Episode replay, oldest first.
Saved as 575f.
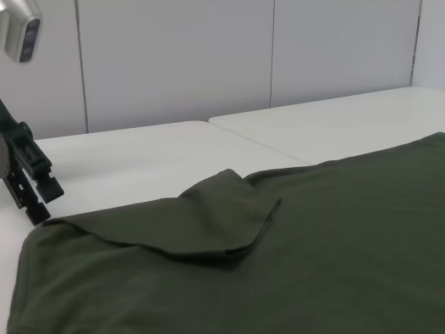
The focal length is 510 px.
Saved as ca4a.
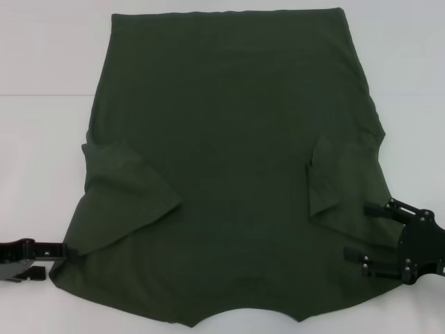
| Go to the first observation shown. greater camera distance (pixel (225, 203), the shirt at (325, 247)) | pixel (225, 203) |
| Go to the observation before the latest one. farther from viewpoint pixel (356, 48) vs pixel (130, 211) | pixel (356, 48) |
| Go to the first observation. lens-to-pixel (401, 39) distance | 121.9 cm |
